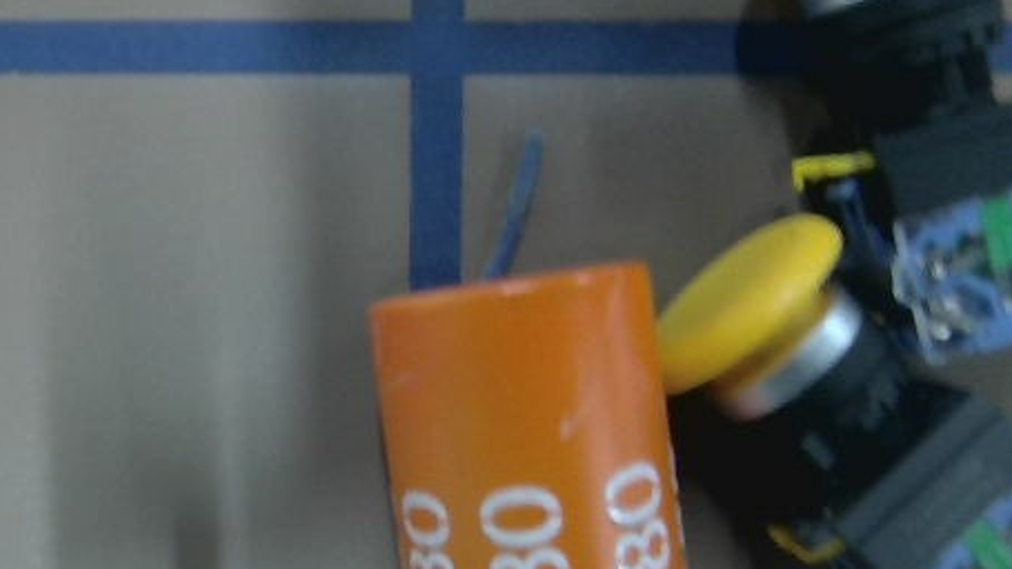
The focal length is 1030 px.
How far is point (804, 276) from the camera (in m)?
0.16
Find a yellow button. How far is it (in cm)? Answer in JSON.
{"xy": [764, 283], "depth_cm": 16.2}
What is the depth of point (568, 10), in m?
0.19
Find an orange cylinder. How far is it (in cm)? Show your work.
Position in the image: (517, 383)
Edge pixels: (401, 567), (679, 531)
Span in pixels = sqrt((679 - 401)^2 + (567 - 531)^2) = 280 px
Actual span ≈ 4.4 cm
Depth = focal length * actual span / span in pixels = 1030 * 4.4 / 280 = 16.2 cm
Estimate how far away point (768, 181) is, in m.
0.19
